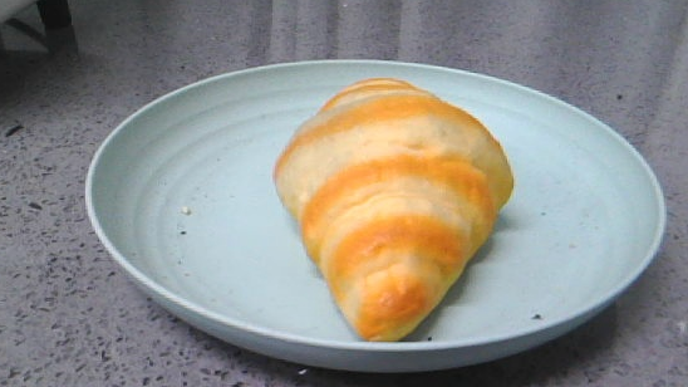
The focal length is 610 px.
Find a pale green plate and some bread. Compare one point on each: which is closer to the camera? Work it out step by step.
Pale green plate: at (181, 200), depth ~ 23.9 cm
Bread: at (394, 212), depth ~ 18.4 cm
Comparison: 18.4 < 23.9
Answer: bread
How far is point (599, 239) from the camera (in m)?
0.225
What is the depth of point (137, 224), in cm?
21.7
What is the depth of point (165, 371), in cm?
17.7
